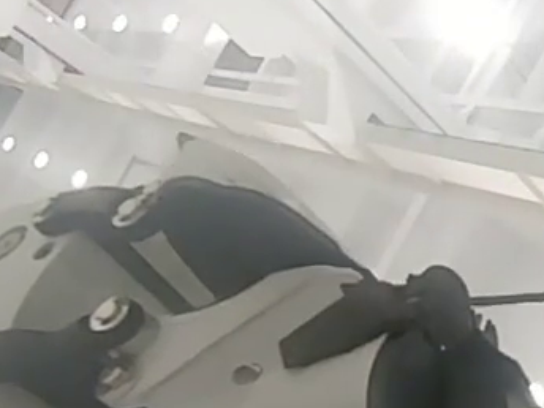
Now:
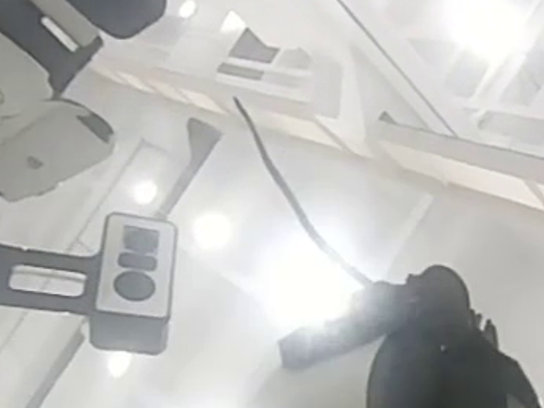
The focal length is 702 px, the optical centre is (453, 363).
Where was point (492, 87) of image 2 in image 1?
[479, 82]
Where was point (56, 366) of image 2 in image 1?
hidden
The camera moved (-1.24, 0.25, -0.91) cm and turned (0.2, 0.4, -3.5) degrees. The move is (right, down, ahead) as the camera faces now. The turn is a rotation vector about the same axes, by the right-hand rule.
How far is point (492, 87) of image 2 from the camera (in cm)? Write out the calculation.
Same point in image 1: (479, 82)
Lens distortion: small
Corrected for the turn = (479, 82) rotated by (-0.2, -0.4, 3.5) degrees = (491, 87)
Disparity in x = 491 - 492 = -1 px, too small to triangulate
Estimated depth ~ 408.1 cm
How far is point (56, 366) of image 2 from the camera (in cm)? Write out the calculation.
Same point in image 1: hidden, so can't triangulate
Estimated depth ~ 555.8 cm
